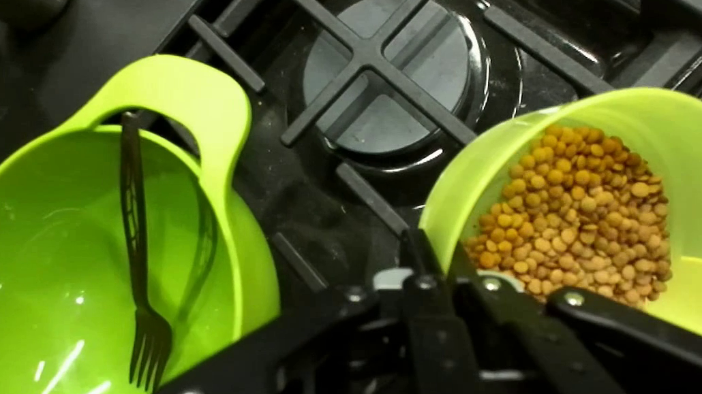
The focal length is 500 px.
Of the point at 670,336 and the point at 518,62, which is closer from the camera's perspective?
the point at 670,336

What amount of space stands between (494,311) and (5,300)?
263 mm

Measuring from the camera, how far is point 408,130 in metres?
0.315

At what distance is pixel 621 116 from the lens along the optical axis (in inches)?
7.34

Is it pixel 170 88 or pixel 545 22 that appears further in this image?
pixel 545 22

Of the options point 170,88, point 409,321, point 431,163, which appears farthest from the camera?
point 431,163

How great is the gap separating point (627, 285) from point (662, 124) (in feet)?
0.221

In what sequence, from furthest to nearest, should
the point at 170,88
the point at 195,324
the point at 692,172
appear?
the point at 195,324 > the point at 170,88 > the point at 692,172

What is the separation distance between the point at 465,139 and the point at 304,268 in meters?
0.115

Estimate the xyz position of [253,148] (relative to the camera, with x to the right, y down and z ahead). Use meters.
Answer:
(-0.079, -0.039, 0.402)

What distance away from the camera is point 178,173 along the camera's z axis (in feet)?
0.879

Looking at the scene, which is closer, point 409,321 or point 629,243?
point 409,321

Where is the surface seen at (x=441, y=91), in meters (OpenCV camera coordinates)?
(0.056, -0.065, 0.311)

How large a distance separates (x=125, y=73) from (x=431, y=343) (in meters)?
0.213

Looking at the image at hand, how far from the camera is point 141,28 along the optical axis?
0.372 m

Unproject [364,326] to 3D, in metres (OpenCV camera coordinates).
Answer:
(0.003, 0.031, 0.116)

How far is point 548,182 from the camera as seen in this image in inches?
8.00

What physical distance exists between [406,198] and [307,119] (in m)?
0.091

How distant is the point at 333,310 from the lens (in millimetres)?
112

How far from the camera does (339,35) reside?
311mm

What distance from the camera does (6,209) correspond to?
257 millimetres

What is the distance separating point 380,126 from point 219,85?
0.404 ft

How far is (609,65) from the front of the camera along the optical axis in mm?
311
